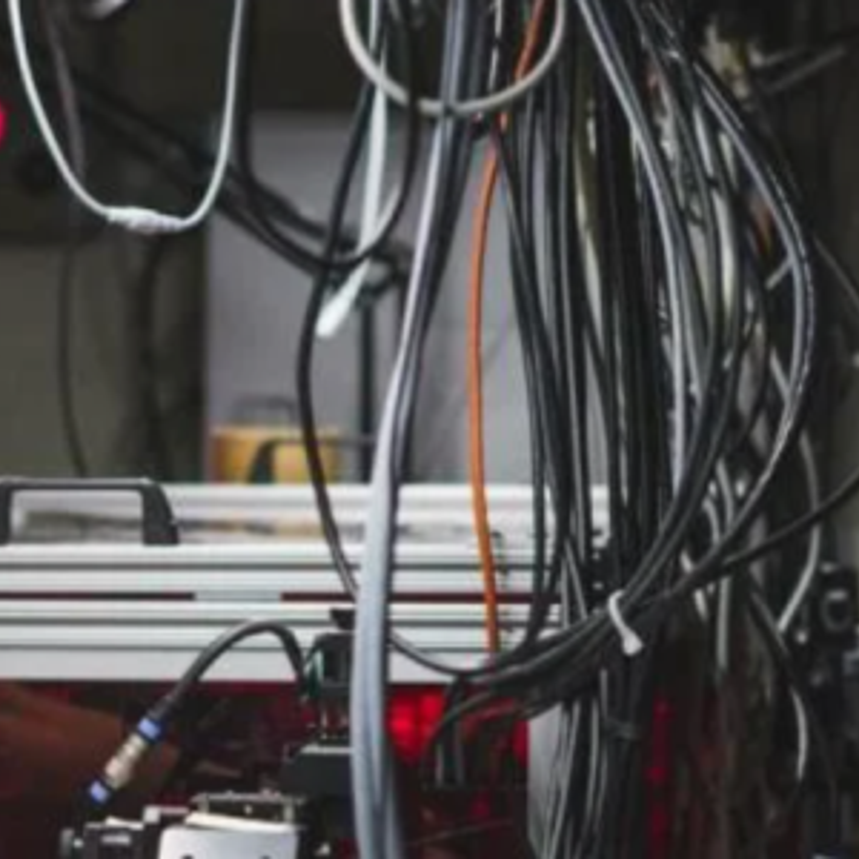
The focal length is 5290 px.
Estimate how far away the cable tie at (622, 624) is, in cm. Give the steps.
Endpoints: (611, 593), (636, 655)
True size ~ 3.2 cm
Apparent size = sqrt((636 - 611)**2 + (655 - 593)**2) = 67 px
Distance from the camera = focal length * true size / apparent size = 5290 * 3.2 / 67 = 252.7 cm
